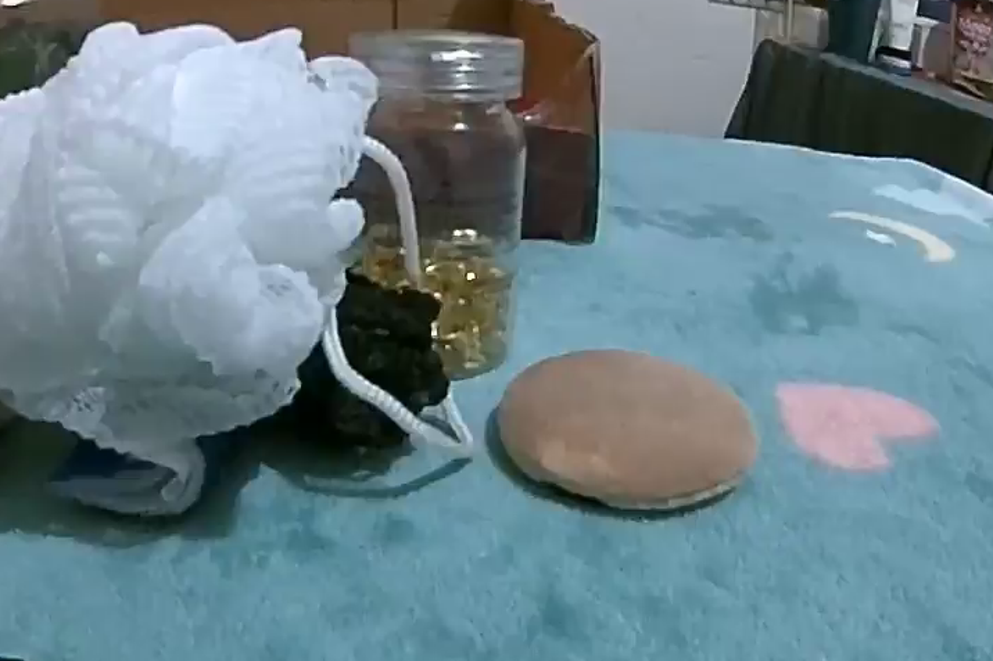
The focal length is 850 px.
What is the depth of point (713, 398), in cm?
17.1
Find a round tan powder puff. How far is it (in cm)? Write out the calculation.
Location: (626, 428)
Edges: (505, 395), (750, 465)
Size in the image = sqrt((750 - 505)**2 + (465 - 395)**2) = 255 px
Actual size ~ 5.2 cm
Depth = focal length * actual size / size in the image = 850 * 5.2 / 255 = 17.3 cm
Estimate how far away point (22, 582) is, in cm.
13.2
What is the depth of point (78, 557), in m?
0.138
